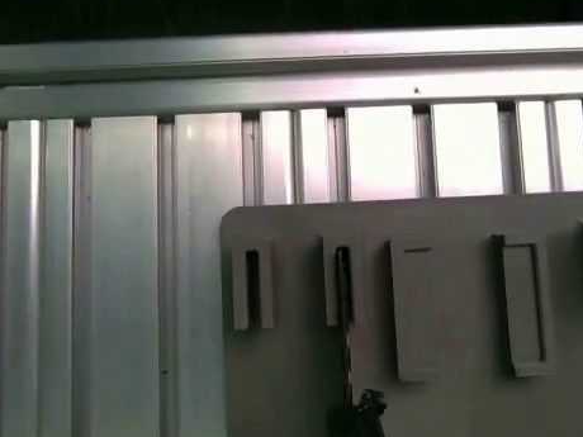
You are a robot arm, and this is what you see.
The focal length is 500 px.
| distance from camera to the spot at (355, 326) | 22 cm. |
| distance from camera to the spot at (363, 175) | 23 cm. |
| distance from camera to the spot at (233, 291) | 20 cm. |
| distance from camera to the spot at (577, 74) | 23 cm. |
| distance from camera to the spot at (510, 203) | 22 cm. |
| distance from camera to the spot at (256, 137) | 23 cm. |
